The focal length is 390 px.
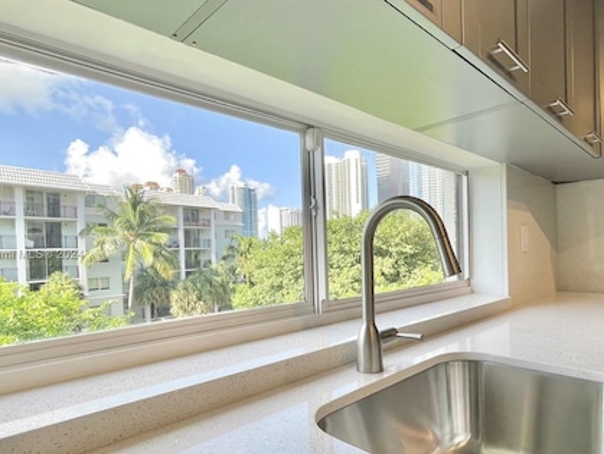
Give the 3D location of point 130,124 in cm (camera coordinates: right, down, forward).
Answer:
(-36, -22, 93)

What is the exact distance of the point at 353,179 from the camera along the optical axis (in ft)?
4.55

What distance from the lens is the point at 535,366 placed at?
2.72 feet

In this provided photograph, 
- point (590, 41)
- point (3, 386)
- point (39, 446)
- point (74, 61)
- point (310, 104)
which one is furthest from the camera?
point (590, 41)

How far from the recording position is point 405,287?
1.53m

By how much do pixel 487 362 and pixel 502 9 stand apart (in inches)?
33.3

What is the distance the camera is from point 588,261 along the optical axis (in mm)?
1898

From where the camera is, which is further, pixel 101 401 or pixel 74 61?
pixel 74 61

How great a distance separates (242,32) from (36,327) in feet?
2.17

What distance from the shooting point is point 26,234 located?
809mm

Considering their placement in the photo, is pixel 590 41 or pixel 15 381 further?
pixel 590 41

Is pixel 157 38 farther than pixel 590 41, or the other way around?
pixel 590 41

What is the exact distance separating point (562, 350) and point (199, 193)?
1.02 metres

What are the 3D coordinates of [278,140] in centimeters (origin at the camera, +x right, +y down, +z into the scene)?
(-6, -26, 121)

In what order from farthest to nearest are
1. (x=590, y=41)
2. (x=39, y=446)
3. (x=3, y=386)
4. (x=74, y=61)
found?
1. (x=590, y=41)
2. (x=74, y=61)
3. (x=3, y=386)
4. (x=39, y=446)

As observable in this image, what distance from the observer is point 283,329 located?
111 centimetres

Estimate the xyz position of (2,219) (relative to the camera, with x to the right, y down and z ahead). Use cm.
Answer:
(-53, -1, 79)

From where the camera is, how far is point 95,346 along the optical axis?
0.84 meters

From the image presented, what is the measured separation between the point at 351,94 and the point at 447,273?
1.67 feet

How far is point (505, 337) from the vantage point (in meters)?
1.08

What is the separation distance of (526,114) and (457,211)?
0.86m

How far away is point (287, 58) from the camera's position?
81cm

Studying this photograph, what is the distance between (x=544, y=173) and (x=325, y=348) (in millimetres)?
1613
